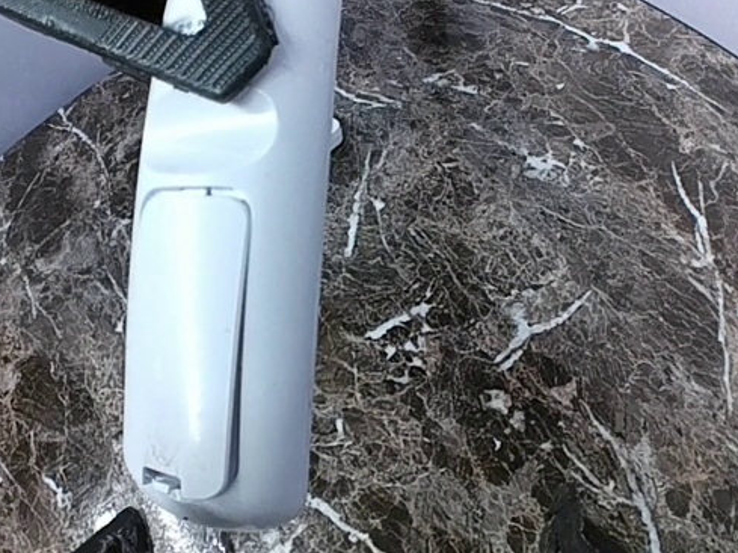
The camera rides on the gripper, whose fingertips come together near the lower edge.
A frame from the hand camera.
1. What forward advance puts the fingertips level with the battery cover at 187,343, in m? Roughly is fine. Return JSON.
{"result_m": 0.02}
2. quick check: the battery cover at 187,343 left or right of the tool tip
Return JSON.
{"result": "left"}
